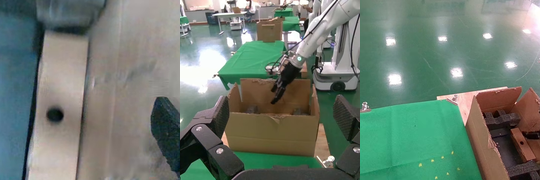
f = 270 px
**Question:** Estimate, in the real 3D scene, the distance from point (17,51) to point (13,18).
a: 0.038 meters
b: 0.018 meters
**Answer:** a

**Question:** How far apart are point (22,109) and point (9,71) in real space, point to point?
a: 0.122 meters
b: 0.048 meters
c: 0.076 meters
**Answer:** b

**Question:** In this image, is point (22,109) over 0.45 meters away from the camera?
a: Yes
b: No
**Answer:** b

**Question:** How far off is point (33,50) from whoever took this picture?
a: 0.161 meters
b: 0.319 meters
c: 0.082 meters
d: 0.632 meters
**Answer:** b

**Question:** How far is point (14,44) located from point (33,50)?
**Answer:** 0.023 meters

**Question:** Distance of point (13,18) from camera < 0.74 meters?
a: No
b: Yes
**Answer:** b

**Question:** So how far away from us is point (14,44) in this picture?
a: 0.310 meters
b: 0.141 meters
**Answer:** a

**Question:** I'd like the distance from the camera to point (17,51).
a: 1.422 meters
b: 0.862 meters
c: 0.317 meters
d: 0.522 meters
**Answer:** c

